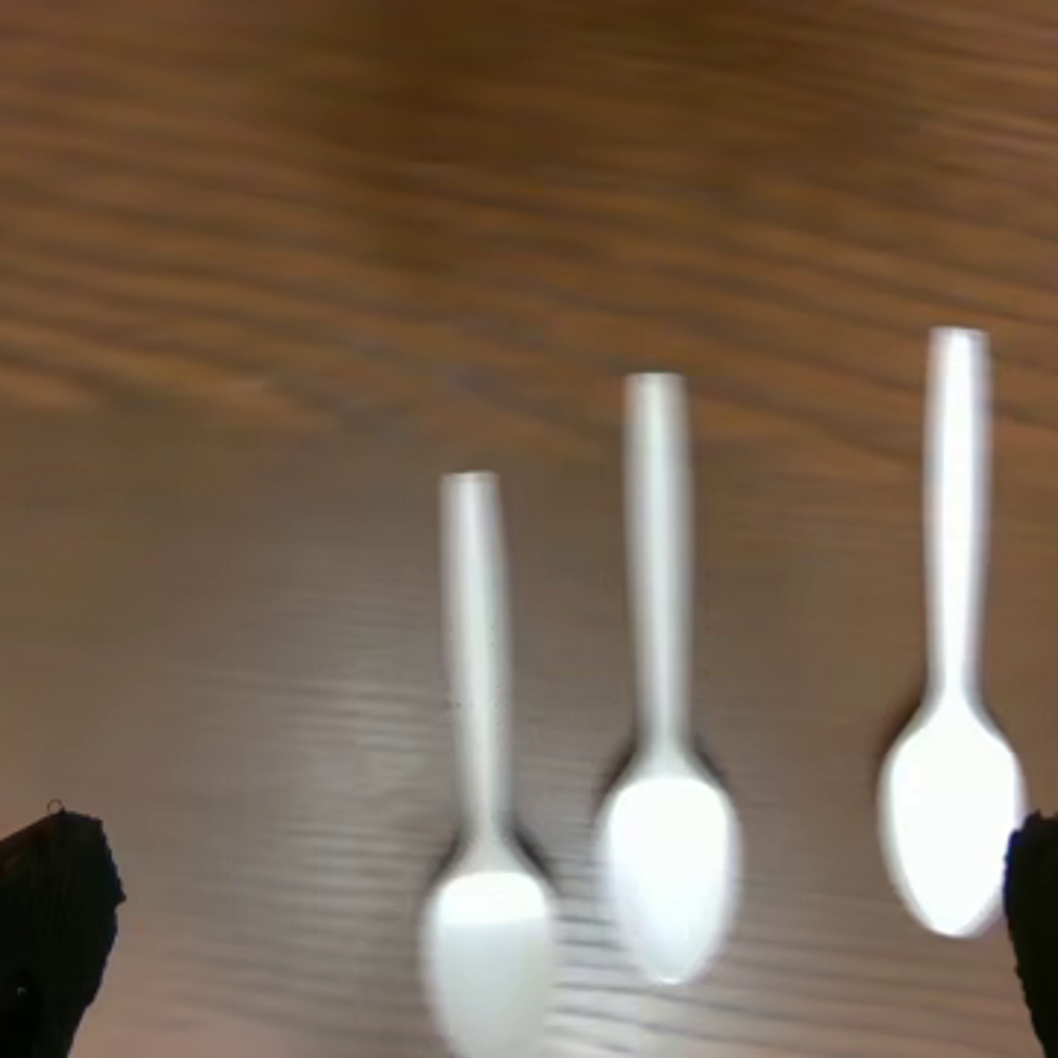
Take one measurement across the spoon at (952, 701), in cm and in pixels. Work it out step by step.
Actual span ≈ 17.1 cm
Edge pixels: (952, 330), (952, 936)
Span in pixels = 936 - 330 = 606 px
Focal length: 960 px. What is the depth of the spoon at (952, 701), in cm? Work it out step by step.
Depth = focal length * actual span / span in pixels = 960 * 17.1 / 606 = 27.1 cm
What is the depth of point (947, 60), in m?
0.248
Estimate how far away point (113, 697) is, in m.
0.264
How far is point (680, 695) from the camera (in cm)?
27.0
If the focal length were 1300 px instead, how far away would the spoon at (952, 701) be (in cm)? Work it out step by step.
Depth = focal length * actual span / span in pixels = 1300 * 17.1 / 606 = 36.7 cm
